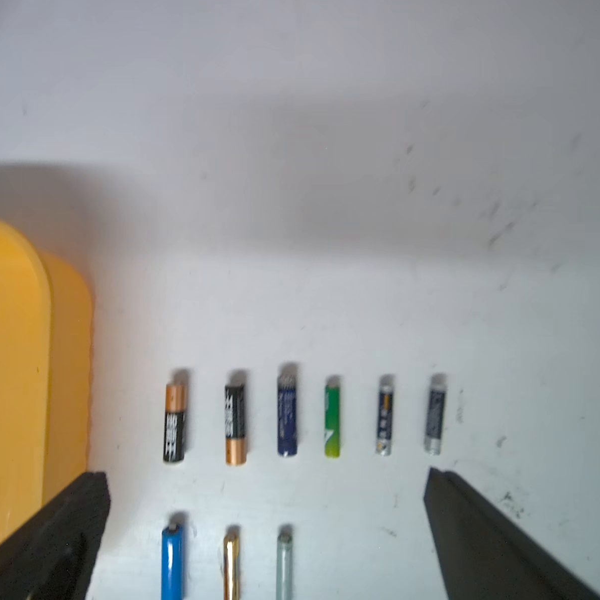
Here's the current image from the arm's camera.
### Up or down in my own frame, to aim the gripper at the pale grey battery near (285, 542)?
It's down in the gripper's frame.

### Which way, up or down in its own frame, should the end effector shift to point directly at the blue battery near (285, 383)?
You'd move down.

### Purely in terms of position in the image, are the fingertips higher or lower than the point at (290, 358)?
In the image, the fingertips appear lower than the point at (290, 358).

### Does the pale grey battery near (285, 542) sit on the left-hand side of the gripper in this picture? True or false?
False.

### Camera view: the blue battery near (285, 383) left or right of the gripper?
For the blue battery near (285, 383), it's right.

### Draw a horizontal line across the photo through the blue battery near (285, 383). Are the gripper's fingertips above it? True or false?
False.

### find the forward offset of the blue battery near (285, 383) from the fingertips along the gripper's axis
Estimated 11.2 centimeters.

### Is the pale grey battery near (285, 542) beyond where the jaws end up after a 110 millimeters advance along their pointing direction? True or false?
False.

